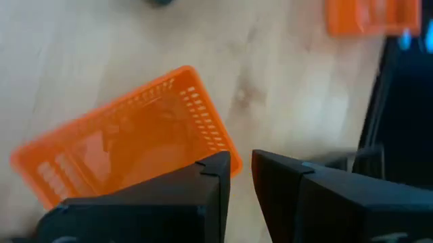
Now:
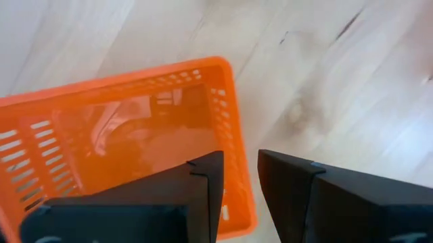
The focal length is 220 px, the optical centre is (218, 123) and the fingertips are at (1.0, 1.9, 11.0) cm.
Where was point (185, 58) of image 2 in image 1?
[159, 74]
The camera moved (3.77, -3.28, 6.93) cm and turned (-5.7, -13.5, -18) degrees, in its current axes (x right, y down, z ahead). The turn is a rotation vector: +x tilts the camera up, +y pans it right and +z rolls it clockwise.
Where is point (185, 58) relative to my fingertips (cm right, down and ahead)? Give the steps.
Same point in image 1: (159, 74)
Lens distortion: small
With the camera's turn undone = (159, 74) rotated by (5.7, 13.5, 18) degrees = (232, 44)
Parallax in x = 232 − 185 = 47 px
Pixels from centre = 232 − 218 = 14 px
Depth = (focal length × move right − pixels from centre × move ahead) / parallax = (220 × 3.77 − 14 × 6.93) / 47 = (829.4 − 97.02) / 47 = 732.38 / 47 = 15.6 cm
Right of the camera = (x − centre x) × depth / focal length = (185 − 218) × 15.6 / 220 = -2.3 cm
Down from the camera = (y − centre y) × depth / focal length = (58 − 123) × 15.6 / 220 = -4.6 cm
Offset = (right, down, depth) − fingertips = (-2.3, -4.6, 15.6) − (1.0, 1.9, 11.0) = (-3.3, -6.5, 4.6) cm
Between the fingers? no
